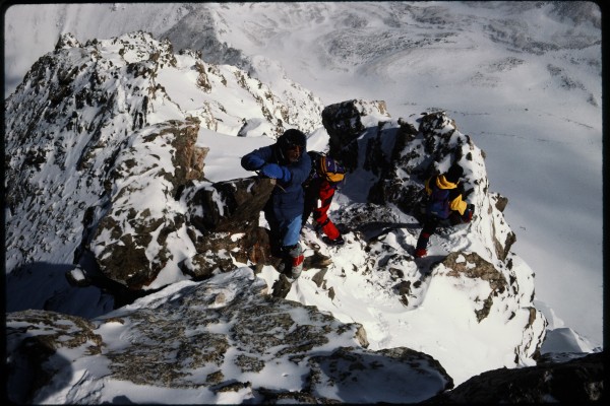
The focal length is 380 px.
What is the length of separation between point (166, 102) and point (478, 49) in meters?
66.5

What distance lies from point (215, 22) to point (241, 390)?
8523 centimetres

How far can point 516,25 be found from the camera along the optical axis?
7169cm

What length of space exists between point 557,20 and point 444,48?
25.2 metres

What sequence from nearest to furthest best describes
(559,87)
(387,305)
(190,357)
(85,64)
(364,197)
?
(190,357) → (387,305) → (364,197) → (85,64) → (559,87)

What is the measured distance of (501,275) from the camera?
31.3 feet

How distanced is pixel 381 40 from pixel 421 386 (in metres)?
79.6

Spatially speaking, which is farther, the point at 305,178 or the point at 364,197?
the point at 364,197

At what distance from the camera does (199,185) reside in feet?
24.2

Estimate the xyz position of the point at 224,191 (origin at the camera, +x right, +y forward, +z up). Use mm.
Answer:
(-1419, 6660, 205)

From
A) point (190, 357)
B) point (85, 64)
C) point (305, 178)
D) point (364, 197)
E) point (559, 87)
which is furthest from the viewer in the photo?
point (559, 87)

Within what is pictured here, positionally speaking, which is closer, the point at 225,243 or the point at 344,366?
the point at 344,366

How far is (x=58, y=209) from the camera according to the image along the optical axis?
12617 millimetres

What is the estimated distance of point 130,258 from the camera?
632 centimetres

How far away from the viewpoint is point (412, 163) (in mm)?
11430

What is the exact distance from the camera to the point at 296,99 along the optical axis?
2154 inches

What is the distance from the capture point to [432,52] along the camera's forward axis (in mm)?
66125

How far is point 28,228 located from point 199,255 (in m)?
10.2

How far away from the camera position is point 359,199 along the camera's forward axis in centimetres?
1211

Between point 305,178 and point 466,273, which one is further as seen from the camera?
point 466,273

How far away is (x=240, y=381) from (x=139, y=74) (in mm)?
14129

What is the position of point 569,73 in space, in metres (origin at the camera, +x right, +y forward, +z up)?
(38.66, 55.38, 18.92)

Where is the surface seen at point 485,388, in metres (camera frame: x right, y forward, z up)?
(1.38, 2.89, -1.42)
